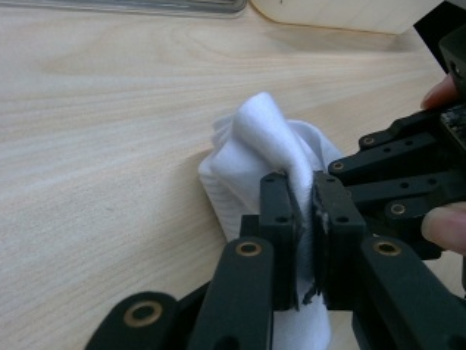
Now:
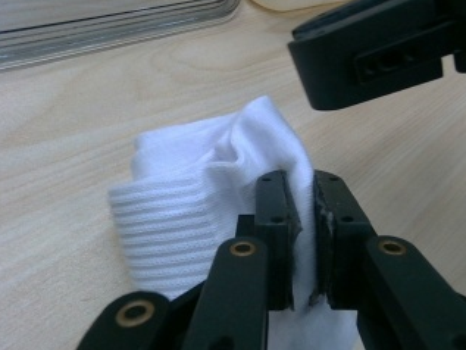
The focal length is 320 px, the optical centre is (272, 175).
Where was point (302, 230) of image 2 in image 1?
moved
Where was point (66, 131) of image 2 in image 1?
[99, 72]
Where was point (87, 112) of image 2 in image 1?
[117, 61]
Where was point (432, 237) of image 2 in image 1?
hidden
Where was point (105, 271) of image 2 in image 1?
[126, 190]
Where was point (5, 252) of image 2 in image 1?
[44, 157]
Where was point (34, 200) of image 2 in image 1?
[70, 121]
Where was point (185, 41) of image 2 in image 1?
[200, 25]
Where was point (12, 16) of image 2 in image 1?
out of view
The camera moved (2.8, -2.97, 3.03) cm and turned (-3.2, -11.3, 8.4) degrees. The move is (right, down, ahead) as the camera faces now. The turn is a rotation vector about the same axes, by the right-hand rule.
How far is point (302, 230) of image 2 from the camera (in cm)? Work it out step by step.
In image 1: it moved, so can't triangulate
Estimated depth ≈ 8.7 cm
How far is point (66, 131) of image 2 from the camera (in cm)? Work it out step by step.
In image 1: (99, 72)
Lens distortion: small
Without the rotation = (99, 72) rotated by (3.2, 11.3, -8.4) degrees = (158, 82)
Parallax in x = 158 - 66 = 92 px
Pixels from centre = 158 - 272 = -114 px
Depth = (focal length · move right - pixels from centre · move ahead) / parallax = (320 · 2.8 - (-114) · 3.03) / 92 = (896 - (-345.42)) / 92 = 1241.42 / 92 = 13.5 cm
